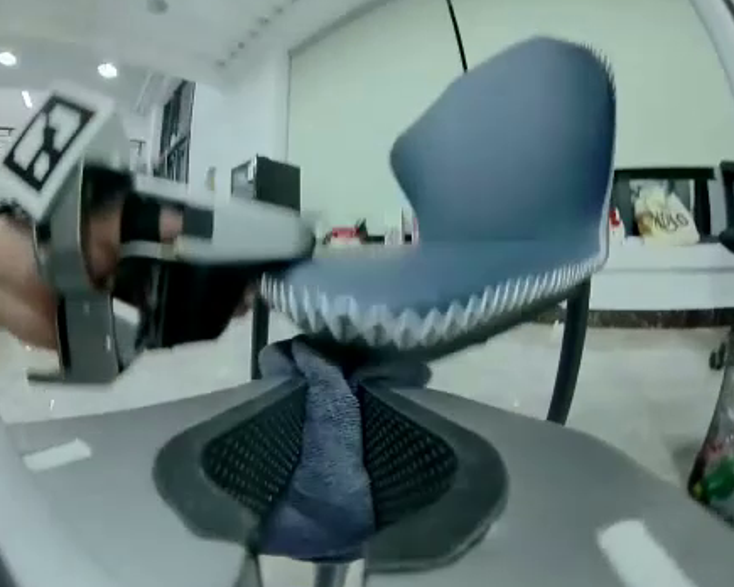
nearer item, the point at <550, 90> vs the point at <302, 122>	the point at <550, 90>
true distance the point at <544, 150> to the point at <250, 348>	3.7 feet
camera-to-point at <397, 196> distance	5.7 feet
